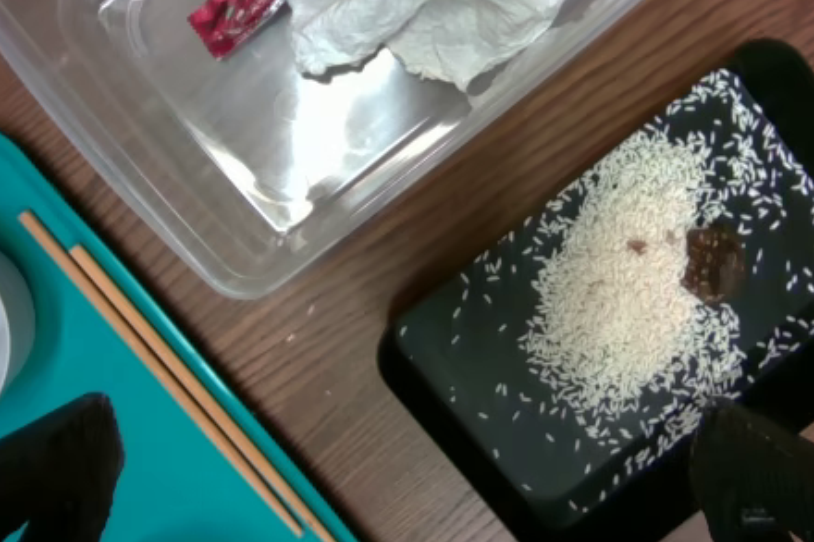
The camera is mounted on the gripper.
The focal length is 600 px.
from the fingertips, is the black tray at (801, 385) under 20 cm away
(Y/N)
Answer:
N
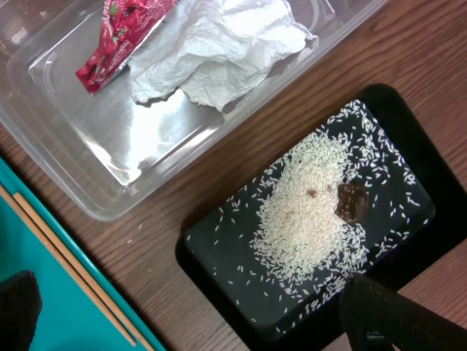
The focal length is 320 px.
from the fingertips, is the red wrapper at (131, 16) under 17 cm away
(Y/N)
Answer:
N
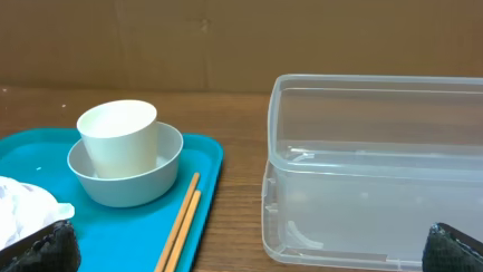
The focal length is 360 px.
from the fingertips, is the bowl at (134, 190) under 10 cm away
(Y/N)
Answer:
N
